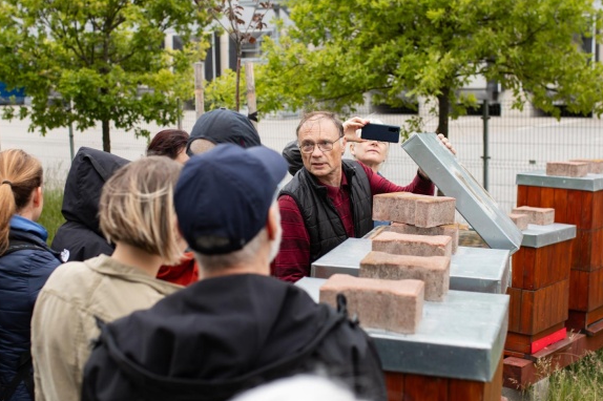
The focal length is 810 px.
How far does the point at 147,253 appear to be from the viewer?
7.80 feet

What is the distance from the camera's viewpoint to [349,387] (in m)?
1.68

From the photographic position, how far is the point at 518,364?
5183 millimetres

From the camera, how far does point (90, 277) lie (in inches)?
93.6

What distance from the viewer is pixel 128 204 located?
231cm

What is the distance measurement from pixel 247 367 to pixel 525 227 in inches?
155

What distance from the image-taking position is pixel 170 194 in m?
2.31

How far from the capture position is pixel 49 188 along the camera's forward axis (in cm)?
1335

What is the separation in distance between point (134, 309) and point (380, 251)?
3.53ft

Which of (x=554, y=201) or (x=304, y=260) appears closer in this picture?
(x=304, y=260)

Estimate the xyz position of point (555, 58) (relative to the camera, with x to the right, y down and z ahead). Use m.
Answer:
(2.93, -1.64, 9.35)

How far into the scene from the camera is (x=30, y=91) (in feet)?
37.7

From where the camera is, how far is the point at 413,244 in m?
3.02

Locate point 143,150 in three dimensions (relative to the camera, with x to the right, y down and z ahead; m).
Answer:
(-3.21, -1.01, 16.52)

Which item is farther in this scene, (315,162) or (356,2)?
(356,2)

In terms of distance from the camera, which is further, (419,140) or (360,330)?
(419,140)

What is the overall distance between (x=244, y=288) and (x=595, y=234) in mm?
4905

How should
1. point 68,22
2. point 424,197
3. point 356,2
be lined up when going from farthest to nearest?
point 68,22, point 356,2, point 424,197

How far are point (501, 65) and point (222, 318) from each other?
29.0 ft

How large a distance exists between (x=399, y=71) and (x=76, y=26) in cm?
493

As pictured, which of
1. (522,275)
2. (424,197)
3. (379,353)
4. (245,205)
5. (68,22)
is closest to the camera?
(245,205)

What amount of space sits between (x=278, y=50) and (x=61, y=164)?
6443 mm

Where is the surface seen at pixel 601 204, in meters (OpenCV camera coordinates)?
(2.27, 0.03, 6.12)
